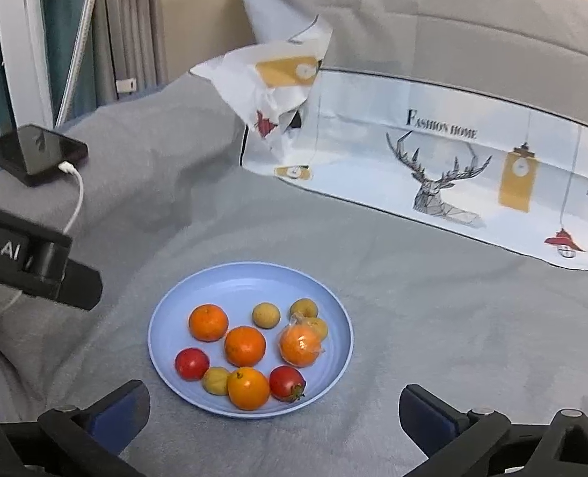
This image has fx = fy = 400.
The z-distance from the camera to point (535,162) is 0.585 m.
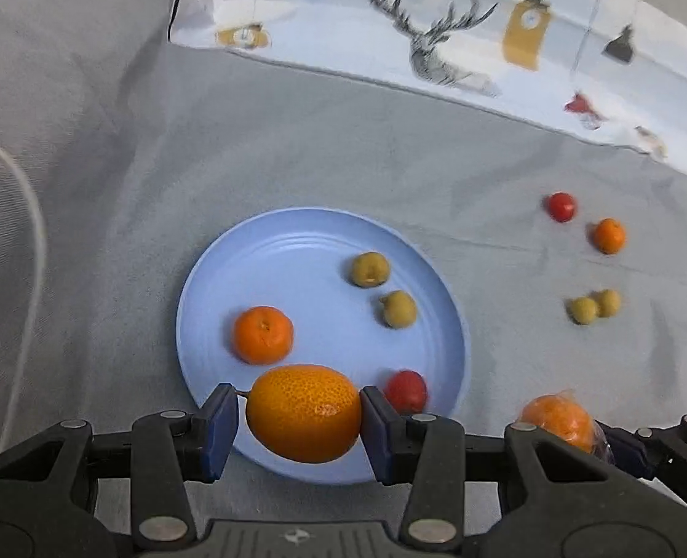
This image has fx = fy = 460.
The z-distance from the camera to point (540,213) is 0.430 m.
